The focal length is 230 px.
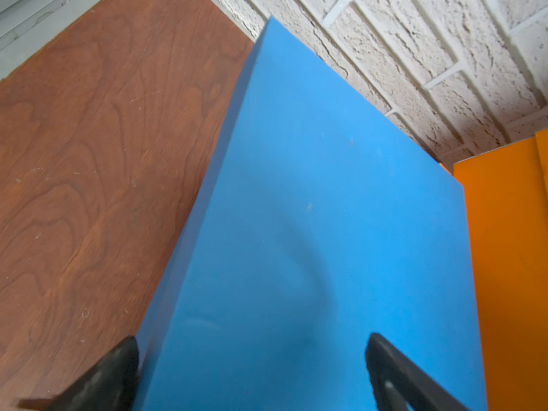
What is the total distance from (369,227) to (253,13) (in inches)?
14.65

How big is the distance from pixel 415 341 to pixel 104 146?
29.7 centimetres

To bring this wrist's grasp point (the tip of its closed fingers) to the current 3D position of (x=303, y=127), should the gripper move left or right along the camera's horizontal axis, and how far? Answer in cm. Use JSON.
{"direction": "right", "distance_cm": 2.5}

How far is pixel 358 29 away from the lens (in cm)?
34.4

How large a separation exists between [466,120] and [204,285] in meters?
0.482

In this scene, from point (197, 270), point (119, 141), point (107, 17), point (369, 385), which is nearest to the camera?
point (197, 270)

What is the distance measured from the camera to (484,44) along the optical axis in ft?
1.054

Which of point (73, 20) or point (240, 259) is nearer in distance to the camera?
point (240, 259)

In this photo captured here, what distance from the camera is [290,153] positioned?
0.131m

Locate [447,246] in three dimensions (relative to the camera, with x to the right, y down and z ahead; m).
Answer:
(0.138, 0.031, 0.197)

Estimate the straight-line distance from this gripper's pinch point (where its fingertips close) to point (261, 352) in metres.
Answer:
0.010

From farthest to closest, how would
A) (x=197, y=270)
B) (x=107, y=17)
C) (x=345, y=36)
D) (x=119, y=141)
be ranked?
1. (x=345, y=36)
2. (x=107, y=17)
3. (x=119, y=141)
4. (x=197, y=270)

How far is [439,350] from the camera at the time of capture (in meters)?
0.162

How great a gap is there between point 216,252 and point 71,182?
0.189 meters

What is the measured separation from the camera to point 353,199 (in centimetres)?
14.6

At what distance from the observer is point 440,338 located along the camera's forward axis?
0.541ft

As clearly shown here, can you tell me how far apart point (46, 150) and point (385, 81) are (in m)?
0.451

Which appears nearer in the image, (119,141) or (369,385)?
(369,385)

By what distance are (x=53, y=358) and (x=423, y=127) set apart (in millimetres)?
560

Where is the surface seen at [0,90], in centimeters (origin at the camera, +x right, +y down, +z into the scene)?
(-23.7, -9.4, 18.2)

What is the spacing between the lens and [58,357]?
16.5cm

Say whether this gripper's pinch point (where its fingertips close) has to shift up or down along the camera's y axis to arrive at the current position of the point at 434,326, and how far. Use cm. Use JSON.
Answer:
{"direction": "down", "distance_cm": 2.4}

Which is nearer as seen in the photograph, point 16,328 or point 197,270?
point 197,270

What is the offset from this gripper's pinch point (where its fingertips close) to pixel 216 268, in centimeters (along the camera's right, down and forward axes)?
(-1.8, -2.6, 0.5)

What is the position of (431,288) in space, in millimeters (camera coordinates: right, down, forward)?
(110, 55, 171)

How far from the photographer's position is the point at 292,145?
0.134 meters

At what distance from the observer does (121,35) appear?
0.820ft
